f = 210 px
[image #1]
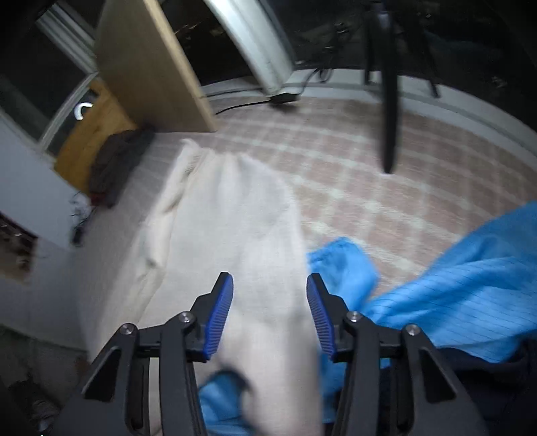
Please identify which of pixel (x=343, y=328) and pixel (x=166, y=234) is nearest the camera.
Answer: Looks like pixel (x=343, y=328).
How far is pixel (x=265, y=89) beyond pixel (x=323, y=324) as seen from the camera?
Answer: Just about 8.7 in.
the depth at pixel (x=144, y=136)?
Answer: That's 17.9 in.
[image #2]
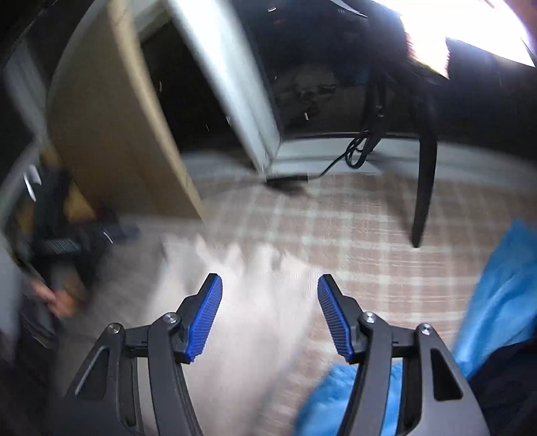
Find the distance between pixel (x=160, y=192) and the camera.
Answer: Its depth is about 11.9 in.
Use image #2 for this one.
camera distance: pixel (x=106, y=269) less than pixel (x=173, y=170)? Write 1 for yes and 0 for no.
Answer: 0
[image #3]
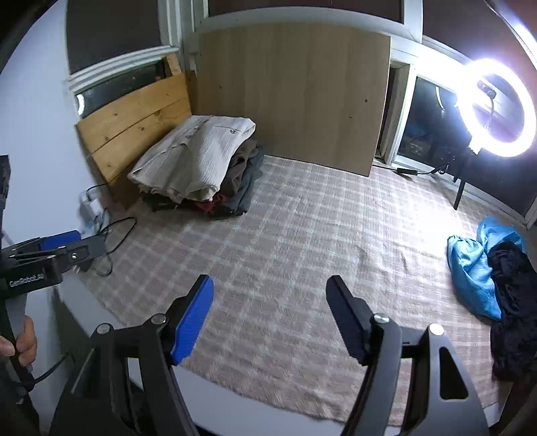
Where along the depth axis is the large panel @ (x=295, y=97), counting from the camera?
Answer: 16.8 in or so.
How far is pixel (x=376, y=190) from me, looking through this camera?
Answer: It's roughly 19.1 in from the lens.
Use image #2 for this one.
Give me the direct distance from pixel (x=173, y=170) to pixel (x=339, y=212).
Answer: Close to 9.1 in.
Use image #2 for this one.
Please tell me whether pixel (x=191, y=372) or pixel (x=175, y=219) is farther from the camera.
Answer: Farther: pixel (x=175, y=219)
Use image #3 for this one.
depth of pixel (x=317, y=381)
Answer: It's 8.6 in away.
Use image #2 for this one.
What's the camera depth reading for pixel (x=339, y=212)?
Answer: About 9.8 in from the camera.
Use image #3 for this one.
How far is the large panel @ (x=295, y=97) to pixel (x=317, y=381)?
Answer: About 22.0 in.
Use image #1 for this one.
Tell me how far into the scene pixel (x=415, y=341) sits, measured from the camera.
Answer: I'd estimate 2.2 in.
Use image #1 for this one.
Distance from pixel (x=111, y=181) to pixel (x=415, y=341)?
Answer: About 23.9 in.
